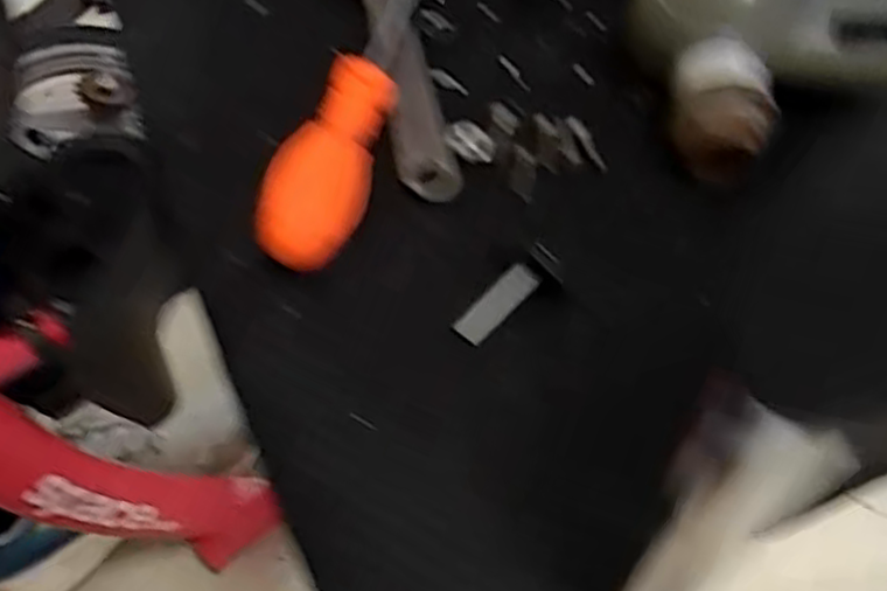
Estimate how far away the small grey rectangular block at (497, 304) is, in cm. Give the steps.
Opposite edges: (462, 339), (532, 269)
Real size ≈ 3.8 cm
Apparent size = √((532 − 462)² + (339 − 269)²) = 99 px
Focal length ≈ 840 px
Distance from the camera = focal length × real size / apparent size = 840 × 3.8 / 99 = 32.2 cm
